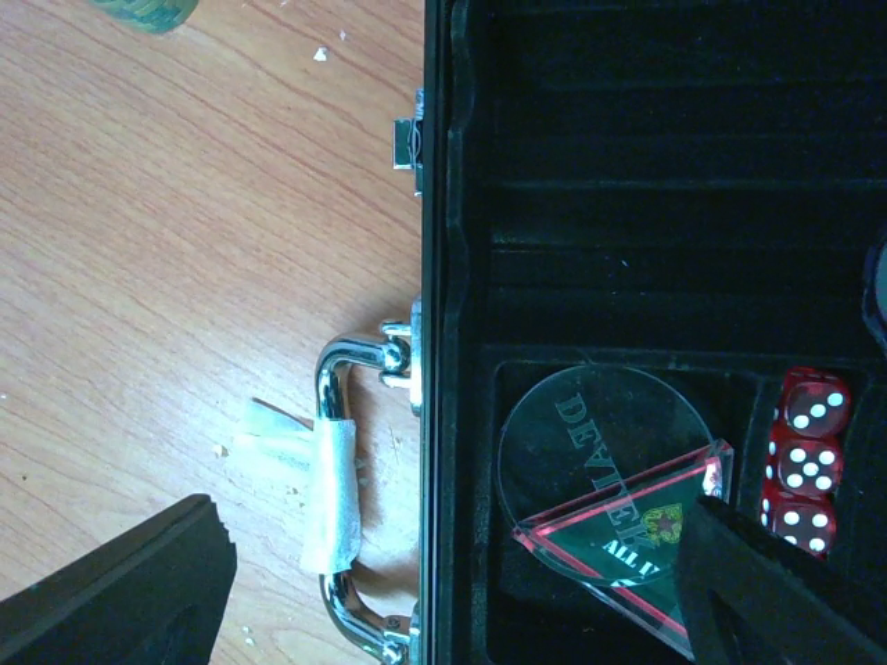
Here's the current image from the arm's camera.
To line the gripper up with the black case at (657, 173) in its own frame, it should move 54 millimeters right and 47 millimeters up.
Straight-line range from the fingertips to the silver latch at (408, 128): 97 millimeters.
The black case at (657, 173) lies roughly 105 millimeters from the fingertips.
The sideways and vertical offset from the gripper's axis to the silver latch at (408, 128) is 12 millimeters left and 59 millimeters up.
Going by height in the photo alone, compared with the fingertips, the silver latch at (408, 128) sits higher.
